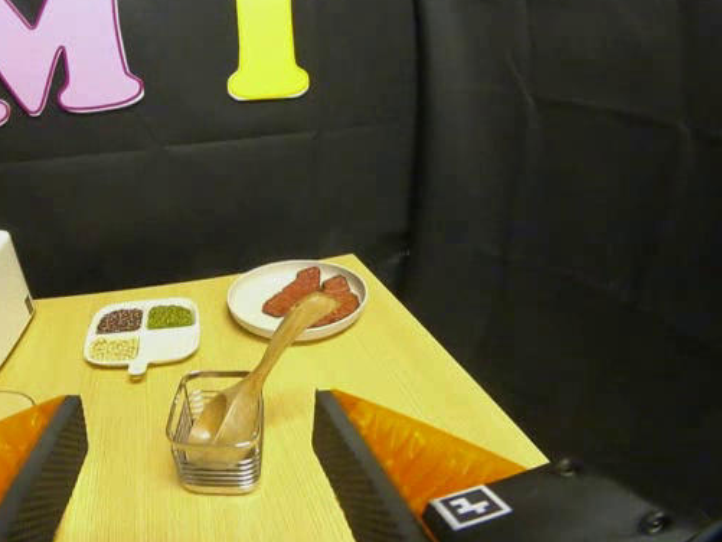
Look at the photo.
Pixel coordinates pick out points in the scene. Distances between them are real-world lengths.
Between pixel [25, 319] and pixel [463, 189], the distance is 91.1 centimeters.
Pixel [463, 189] lies at roughly 101.6 centimeters from the camera.
Pixel [408, 72] lies at a distance from pixel [228, 116] of about 44.7 centimeters.
From where the picture was taken, pixel [408, 72] is about 96.5 centimeters away.
Between pixel [434, 211] and pixel [25, 319], the object deeper in the scene is pixel [434, 211].
Straight-line distance, pixel [434, 211] to pixel [424, 206]: 3.1 centimeters.
